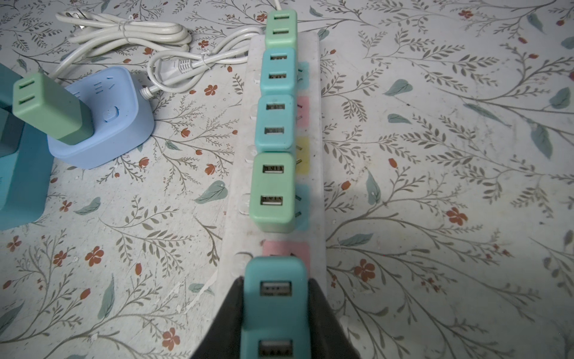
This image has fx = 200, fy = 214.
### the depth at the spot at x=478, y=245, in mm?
161

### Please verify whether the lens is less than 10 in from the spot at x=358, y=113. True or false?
true

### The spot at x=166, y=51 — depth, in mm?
245

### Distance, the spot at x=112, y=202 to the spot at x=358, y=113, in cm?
27.1

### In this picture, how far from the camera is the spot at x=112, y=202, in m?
0.208

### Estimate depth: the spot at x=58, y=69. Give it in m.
0.271

